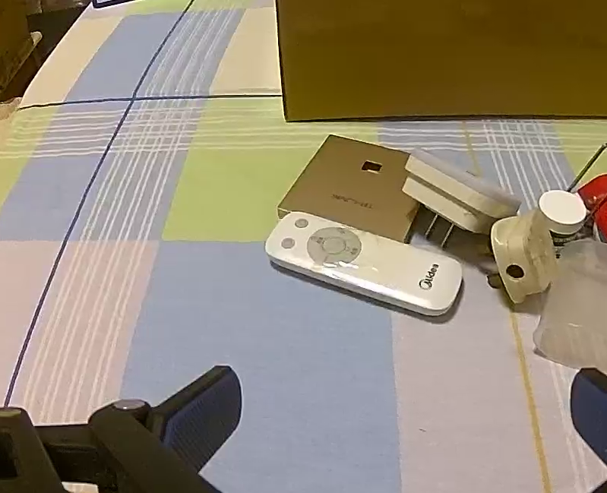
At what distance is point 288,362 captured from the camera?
30.0cm

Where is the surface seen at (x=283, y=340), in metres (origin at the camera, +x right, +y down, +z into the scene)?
(-0.012, 0.051, 0.309)

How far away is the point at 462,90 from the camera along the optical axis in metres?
0.415

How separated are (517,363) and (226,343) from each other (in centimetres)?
16.0

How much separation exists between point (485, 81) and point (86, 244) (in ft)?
1.038

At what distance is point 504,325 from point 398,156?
151mm

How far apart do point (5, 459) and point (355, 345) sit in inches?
9.25

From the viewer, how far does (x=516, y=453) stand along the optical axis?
0.828 ft

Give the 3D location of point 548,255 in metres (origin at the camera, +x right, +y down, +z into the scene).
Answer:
(0.140, 0.006, 0.305)

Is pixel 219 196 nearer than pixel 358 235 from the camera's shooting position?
No

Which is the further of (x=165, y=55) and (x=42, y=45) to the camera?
(x=42, y=45)

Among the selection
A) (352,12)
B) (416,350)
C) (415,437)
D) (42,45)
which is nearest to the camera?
(415,437)

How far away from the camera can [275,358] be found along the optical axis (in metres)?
0.302

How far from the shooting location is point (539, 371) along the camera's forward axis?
0.282m

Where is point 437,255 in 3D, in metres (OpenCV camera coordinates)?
(0.078, 0.005, 0.325)

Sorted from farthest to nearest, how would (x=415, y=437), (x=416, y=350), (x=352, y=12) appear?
(x=352, y=12) → (x=416, y=350) → (x=415, y=437)

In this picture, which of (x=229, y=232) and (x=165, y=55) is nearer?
(x=229, y=232)

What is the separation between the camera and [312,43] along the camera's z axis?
38.7 centimetres

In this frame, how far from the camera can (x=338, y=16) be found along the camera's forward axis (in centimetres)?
37.0

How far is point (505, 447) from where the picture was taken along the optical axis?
0.837 feet

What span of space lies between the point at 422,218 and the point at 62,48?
0.447m

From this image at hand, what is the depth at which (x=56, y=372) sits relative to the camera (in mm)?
302
